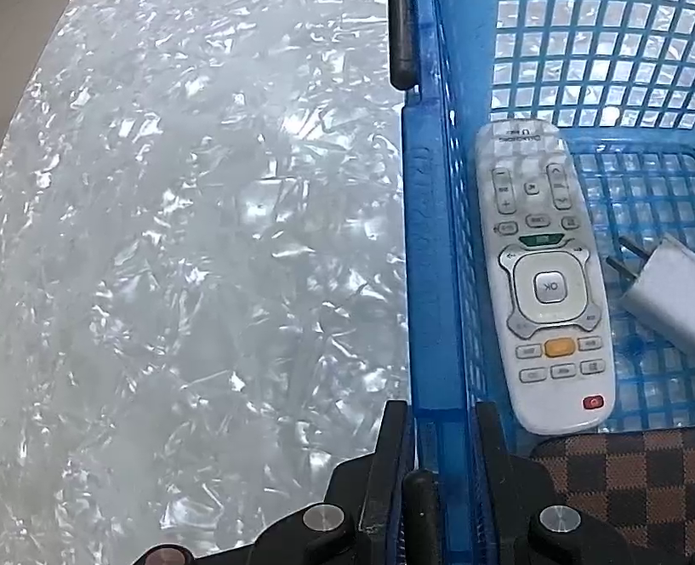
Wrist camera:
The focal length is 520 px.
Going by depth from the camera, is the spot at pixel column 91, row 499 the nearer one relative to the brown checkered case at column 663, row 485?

no

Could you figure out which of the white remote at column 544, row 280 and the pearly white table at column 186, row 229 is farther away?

the pearly white table

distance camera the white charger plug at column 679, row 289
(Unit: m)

roughly 0.186m

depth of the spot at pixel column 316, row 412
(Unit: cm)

roughly 21.9cm

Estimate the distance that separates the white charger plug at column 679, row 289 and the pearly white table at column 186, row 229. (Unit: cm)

roughly 23.5cm

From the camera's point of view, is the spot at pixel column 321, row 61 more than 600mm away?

no

